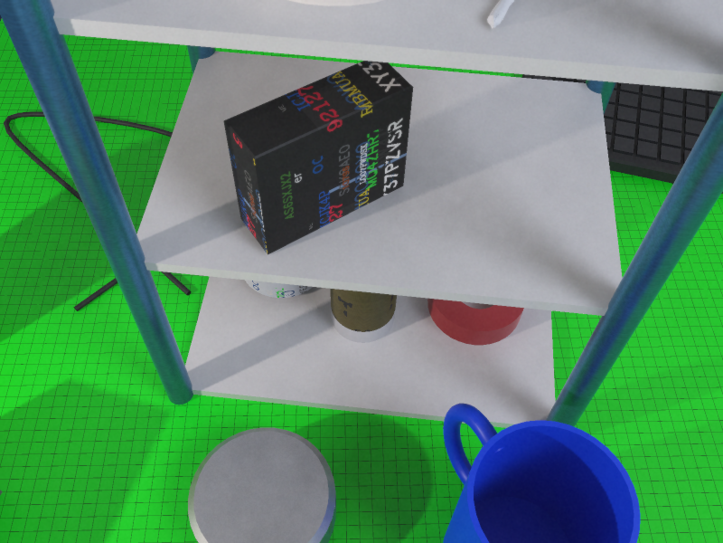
depth order the spot at <576, 112> vs the box at <320, 151> - farther: The spot at <576, 112>.
the spot at <265, 380> vs the spot at <254, 502> nearer: The spot at <254, 502>.
true distance the box at <320, 151> to the mug at <538, 485>: 0.236 meters.
sensor-to-mug at <538, 485> distance: 0.437 meters.
dist the spot at <315, 271> to the spot at <213, 110>: 0.131 meters.
distance camera to the spot at <213, 110>: 0.440 meters.
more distant: the spot at <590, 297> or the spot at <508, 309>: The spot at <508, 309>.
